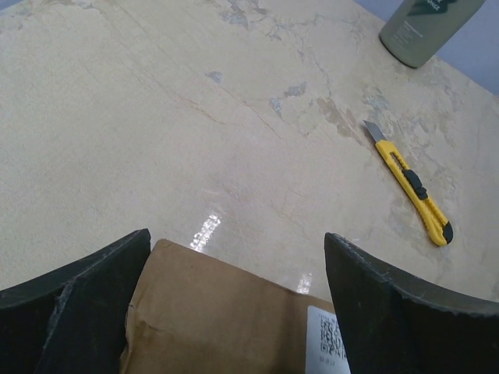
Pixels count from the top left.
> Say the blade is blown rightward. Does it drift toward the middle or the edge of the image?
the edge
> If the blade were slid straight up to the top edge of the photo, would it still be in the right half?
yes
